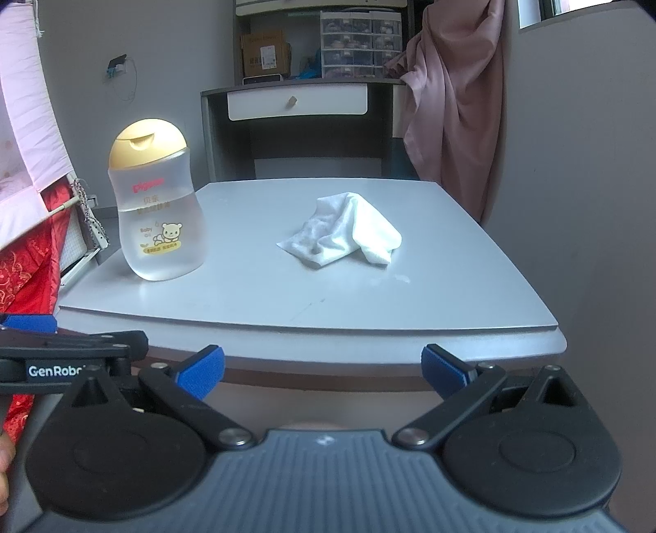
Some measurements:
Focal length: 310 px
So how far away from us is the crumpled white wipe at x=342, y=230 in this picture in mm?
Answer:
250
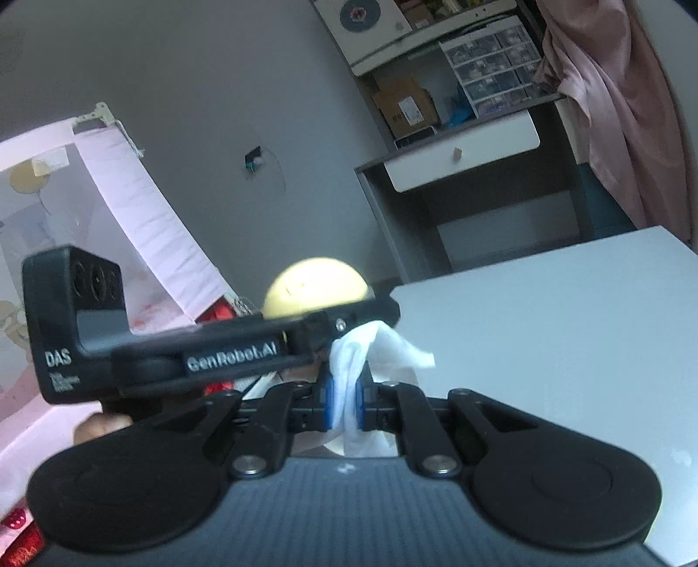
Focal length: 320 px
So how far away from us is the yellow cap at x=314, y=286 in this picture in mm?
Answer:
171
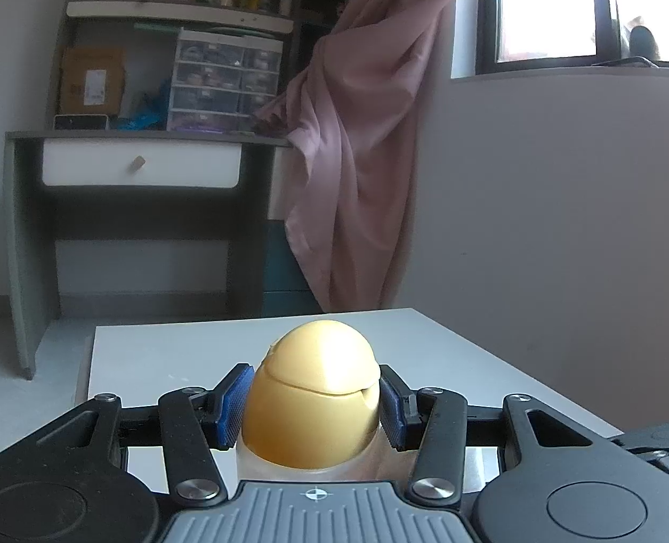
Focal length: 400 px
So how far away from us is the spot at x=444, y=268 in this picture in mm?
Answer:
1121
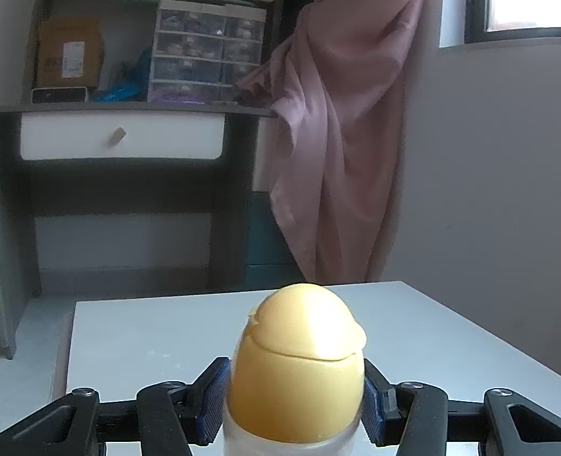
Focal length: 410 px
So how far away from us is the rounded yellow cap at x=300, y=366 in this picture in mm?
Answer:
104
